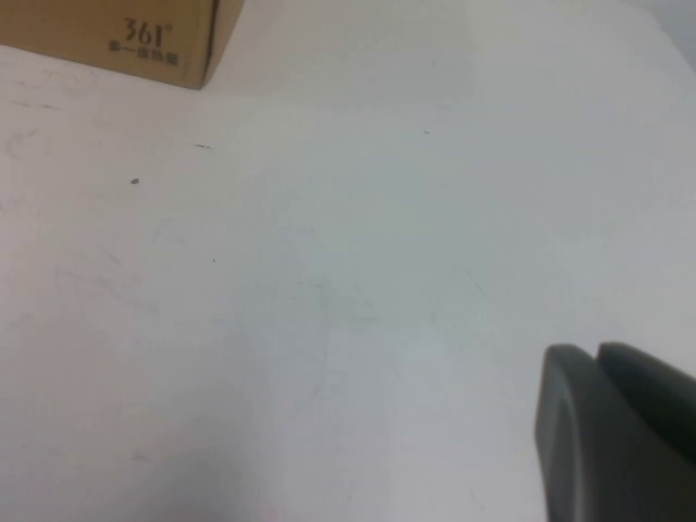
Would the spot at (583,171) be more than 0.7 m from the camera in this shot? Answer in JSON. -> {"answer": false}
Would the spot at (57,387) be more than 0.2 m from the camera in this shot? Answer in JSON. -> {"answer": true}
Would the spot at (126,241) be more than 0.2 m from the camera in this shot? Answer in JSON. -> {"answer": true}
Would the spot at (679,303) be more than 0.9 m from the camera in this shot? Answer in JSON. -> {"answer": false}
